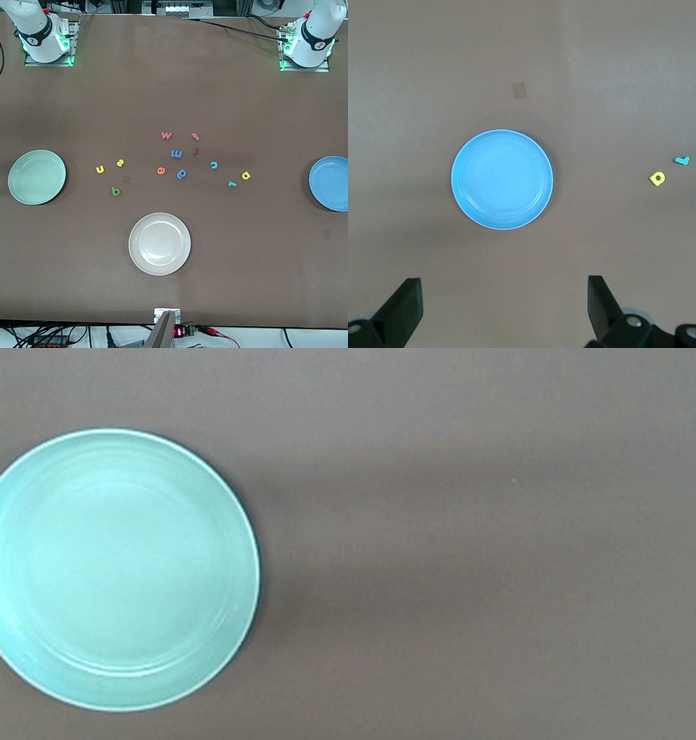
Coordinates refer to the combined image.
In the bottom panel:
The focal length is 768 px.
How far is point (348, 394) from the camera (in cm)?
52.0
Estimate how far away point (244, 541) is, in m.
0.520
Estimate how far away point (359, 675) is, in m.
0.552
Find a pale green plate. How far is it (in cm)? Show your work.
Position in the image: (113, 573)
Edge pixels: (113, 429), (113, 711)
Apparent span = 711 - 429 = 282 px
Actual span ≈ 19.8 cm
Distance = focal length · actual span / apparent span = 768 · 19.8 / 282 = 53.9 cm
